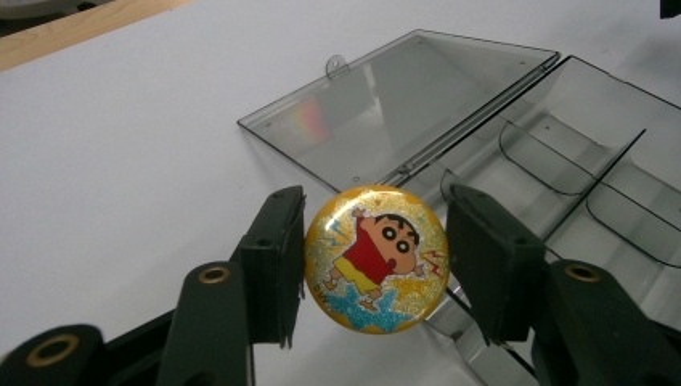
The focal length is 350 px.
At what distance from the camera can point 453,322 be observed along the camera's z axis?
168mm

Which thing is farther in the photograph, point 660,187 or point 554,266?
point 660,187

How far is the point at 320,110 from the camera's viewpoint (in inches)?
9.85

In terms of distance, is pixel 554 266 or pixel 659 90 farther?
pixel 659 90

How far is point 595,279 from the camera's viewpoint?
65 millimetres

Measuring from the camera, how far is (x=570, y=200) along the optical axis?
0.209m

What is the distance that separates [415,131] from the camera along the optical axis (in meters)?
0.240

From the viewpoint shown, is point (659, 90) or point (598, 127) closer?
point (598, 127)

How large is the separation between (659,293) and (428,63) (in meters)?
0.211

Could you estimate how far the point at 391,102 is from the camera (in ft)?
0.842

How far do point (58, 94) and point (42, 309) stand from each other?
0.168 meters

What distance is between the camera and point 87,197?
0.206m

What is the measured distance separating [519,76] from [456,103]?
0.066 metres

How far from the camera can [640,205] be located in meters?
0.206

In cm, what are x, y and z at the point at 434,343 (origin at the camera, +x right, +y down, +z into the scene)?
(4.4, 7.0, 16.3)

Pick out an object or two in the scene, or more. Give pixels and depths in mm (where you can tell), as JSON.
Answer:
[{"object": "clear compartment box", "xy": [562, 161]}, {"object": "glittery gold round badge", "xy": [376, 259], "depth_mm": 91}]

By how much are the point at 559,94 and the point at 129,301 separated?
1.038 feet

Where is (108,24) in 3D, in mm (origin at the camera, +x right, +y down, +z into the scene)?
(-226, -163, 336)
